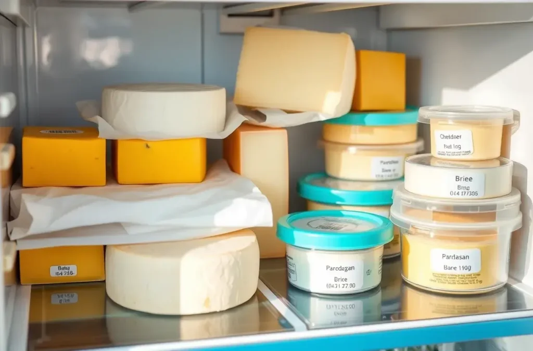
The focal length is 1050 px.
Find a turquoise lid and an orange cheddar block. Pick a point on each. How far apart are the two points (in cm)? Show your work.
Turquoise lid: pixel (334, 229), depth ≈ 110.2 cm
Orange cheddar block: pixel (264, 173), depth ≈ 117.0 cm
Difference across the image ≈ 9.5 cm
Depth difference = 117.0 - 110.2 = 6.8 cm
Distance = sqrt(difference across the image^2 + depth difference^2) = sqrt(9.5^2 + 6.8^2) = 11.7 cm
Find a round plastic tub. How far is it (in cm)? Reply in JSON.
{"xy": [454, 253], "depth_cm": 105.9}
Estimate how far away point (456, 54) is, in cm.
121.5
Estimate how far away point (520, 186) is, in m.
1.112
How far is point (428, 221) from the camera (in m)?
1.078
